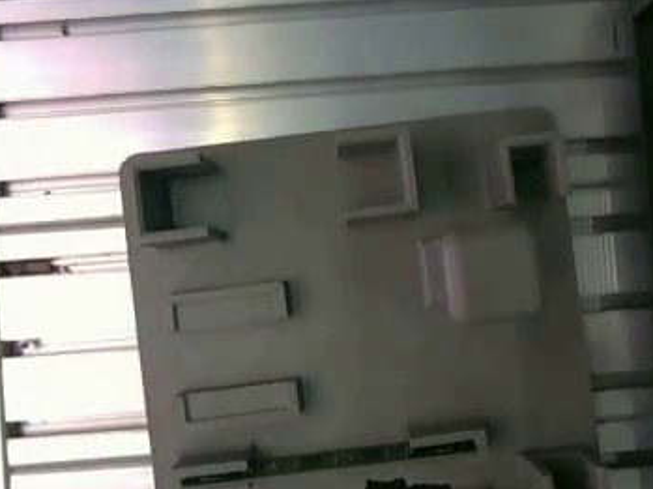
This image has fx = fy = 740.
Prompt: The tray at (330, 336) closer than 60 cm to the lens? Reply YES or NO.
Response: YES

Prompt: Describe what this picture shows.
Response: A grey board with raised fixtures of different shapes lies on a shiny, slotted metal surface, seen from above.

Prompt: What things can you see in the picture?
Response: There is a grey board with several raised holders and blocks on it, a green strip, and a ridged metal surface underneath.

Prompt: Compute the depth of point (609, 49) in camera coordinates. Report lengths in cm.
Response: Somewhere near 36.8 cm.

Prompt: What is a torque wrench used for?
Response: It is used to tighten a bolt or nut to a set amount of turning force.

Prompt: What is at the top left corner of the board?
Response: It is a grey, open-sided square holder with raised walls.

